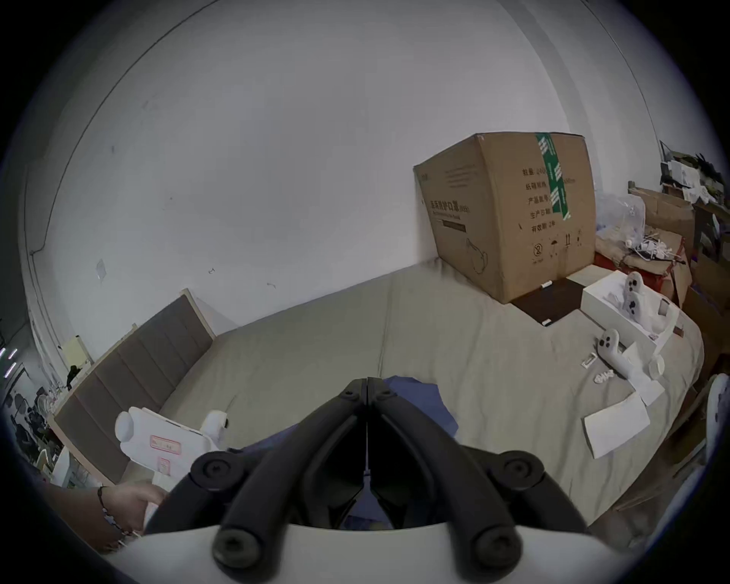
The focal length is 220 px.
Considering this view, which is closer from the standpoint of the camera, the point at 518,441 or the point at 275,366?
the point at 518,441

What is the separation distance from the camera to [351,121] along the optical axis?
840 millimetres

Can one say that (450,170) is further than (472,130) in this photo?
No

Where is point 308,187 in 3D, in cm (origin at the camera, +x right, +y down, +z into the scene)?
(-27.8, -51.6, 96.1)

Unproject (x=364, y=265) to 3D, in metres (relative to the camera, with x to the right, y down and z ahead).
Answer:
(-0.005, -0.144, 1.134)

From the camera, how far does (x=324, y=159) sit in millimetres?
913

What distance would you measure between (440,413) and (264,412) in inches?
17.91

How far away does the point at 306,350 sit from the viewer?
723mm

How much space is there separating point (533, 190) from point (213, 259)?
1.491m

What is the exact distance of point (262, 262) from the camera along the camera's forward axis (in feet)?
3.568

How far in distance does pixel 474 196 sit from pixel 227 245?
119.6 cm

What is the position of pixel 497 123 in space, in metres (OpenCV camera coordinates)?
(0.766, -0.973, 0.833)

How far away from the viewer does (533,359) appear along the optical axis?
36.6 centimetres

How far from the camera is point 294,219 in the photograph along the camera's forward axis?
40.04 inches

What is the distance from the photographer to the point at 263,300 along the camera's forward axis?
1.170m

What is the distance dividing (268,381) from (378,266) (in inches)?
30.72

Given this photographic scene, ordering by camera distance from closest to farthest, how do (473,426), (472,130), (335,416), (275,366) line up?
(335,416), (473,426), (275,366), (472,130)

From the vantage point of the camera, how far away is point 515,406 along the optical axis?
29.9cm

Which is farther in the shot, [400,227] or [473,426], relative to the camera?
[400,227]

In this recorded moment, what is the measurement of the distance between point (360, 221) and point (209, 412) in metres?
1.051

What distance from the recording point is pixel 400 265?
1.145 metres

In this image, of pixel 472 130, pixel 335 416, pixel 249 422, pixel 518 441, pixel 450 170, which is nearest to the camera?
pixel 335 416

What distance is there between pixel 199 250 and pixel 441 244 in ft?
4.463
